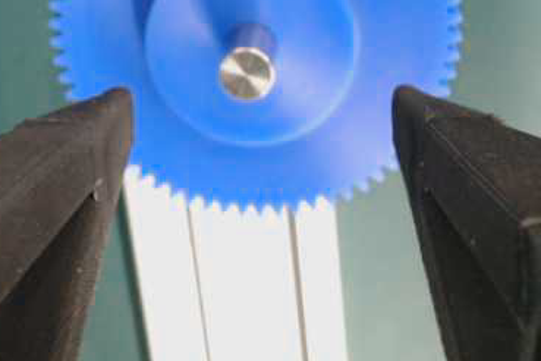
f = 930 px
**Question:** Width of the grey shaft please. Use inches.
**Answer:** 0.4 inches

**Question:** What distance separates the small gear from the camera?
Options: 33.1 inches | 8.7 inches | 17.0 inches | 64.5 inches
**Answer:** 8.7 inches

